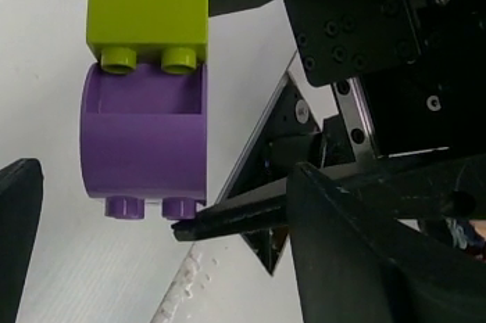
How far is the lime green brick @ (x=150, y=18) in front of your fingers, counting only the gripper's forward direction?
2.3 centimeters forward.
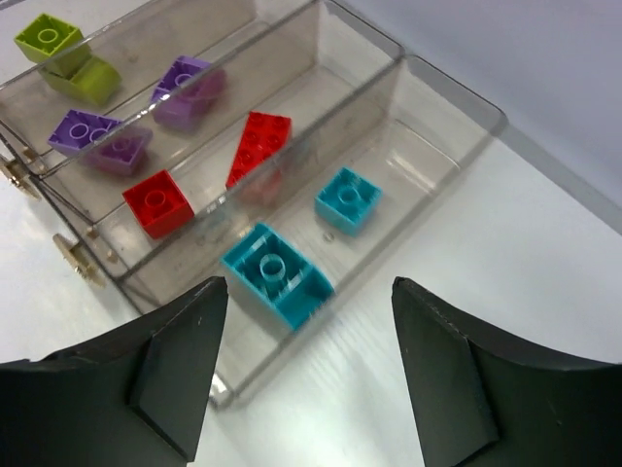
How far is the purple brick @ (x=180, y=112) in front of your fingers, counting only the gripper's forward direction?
14.8 centimeters forward.
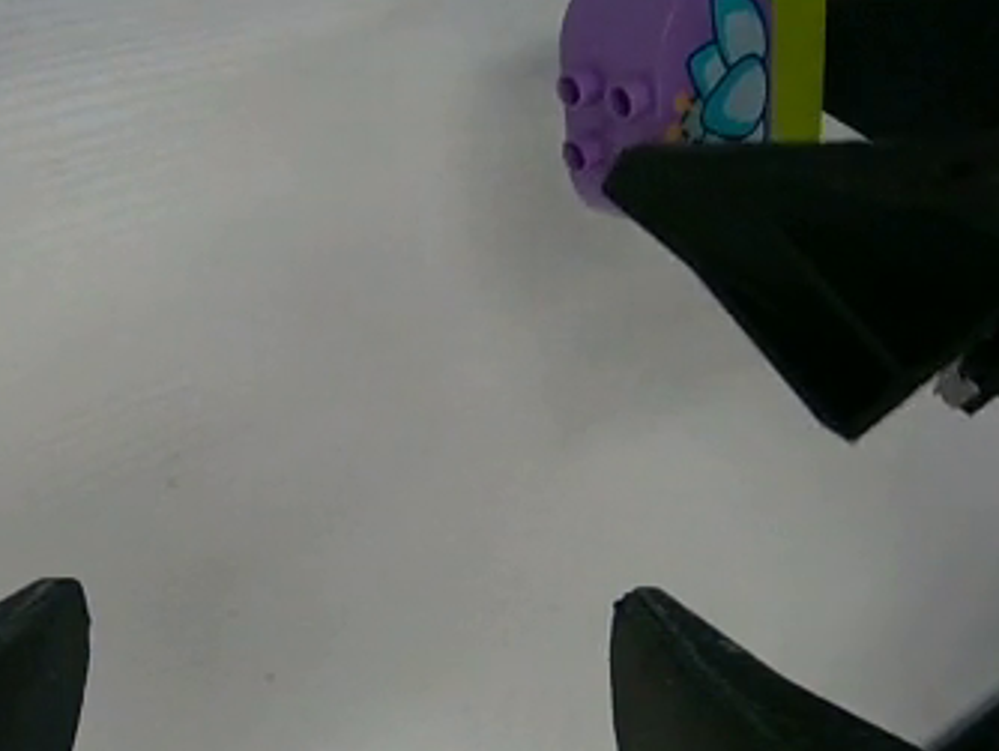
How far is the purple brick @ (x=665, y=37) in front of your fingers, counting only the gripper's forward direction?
15.1 centimeters forward.
